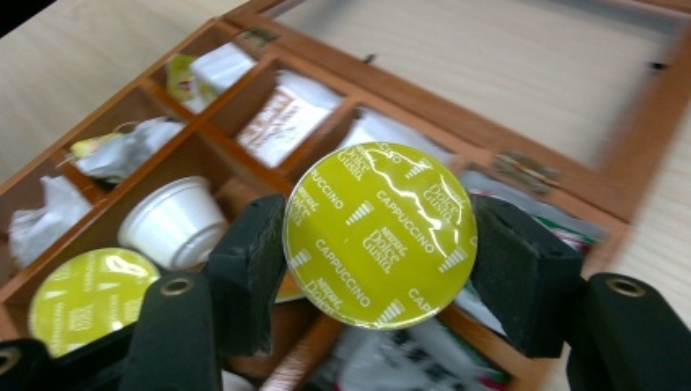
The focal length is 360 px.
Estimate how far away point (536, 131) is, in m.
0.212
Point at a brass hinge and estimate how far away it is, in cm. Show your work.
Location: (538, 176)
Opposite edges: (495, 158), (557, 186)
Apparent span = sqrt((557 - 495)**2 + (186 - 158)**2) = 68 px
Actual span ~ 2.6 cm
Depth = focal length * actual span / apparent span = 360 * 2.6 / 68 = 13.8 cm
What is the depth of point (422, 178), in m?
0.087
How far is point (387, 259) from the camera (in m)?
0.081
